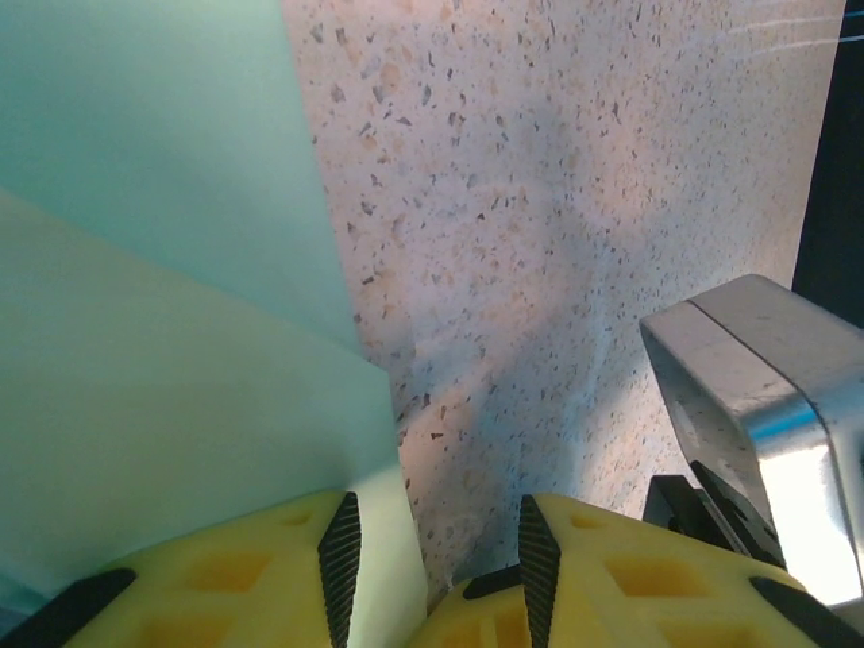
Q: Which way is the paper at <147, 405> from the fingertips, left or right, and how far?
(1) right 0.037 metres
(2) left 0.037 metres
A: 2
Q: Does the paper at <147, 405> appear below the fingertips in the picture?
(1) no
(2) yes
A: 1
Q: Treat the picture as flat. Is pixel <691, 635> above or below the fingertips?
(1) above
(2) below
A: 2
